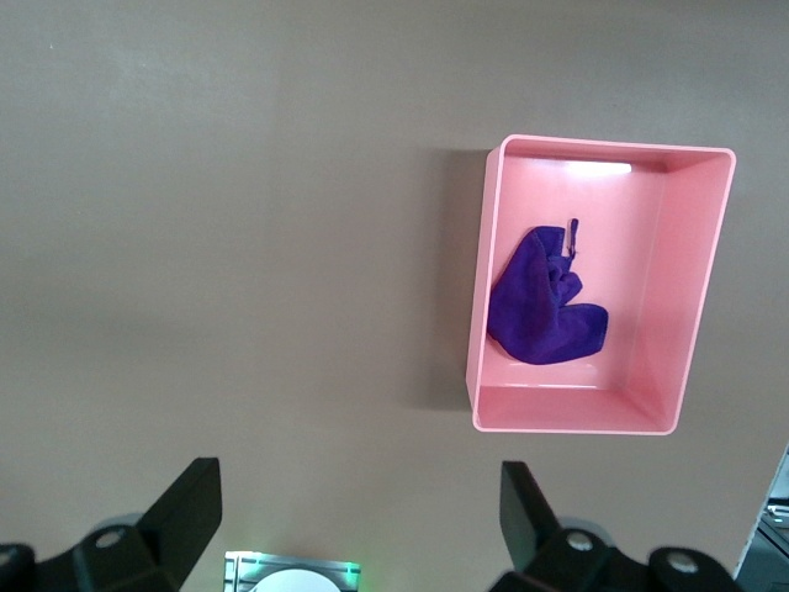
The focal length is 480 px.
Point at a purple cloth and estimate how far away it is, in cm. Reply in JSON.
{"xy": [543, 310], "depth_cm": 57.0}
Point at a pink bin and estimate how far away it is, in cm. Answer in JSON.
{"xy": [697, 284], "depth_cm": 52.1}
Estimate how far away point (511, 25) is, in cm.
52.8
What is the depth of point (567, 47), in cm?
53.6
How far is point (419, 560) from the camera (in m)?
0.700
